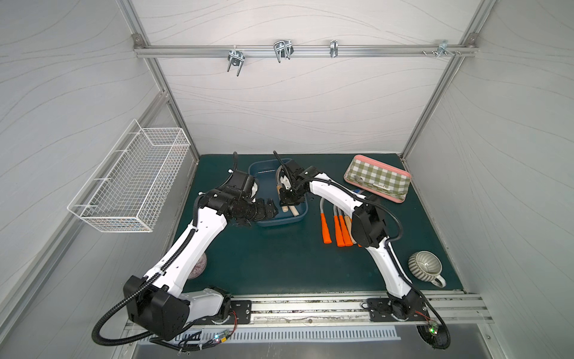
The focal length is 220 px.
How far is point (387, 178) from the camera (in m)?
1.135
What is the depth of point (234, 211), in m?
0.544
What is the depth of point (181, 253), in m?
0.433
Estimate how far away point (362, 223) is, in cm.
57.4
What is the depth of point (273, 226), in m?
0.953
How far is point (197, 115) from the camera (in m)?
1.073
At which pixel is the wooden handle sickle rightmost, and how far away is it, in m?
(294, 211), 0.993 m
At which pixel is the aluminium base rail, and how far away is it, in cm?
(280, 309), 76.3 cm
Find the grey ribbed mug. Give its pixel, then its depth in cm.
(426, 266), 84.8 cm
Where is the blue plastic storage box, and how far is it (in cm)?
(264, 171), 113.5 cm
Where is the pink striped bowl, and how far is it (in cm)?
(200, 267), 83.3 cm
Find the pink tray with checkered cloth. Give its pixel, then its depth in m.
(387, 181), 1.120 m
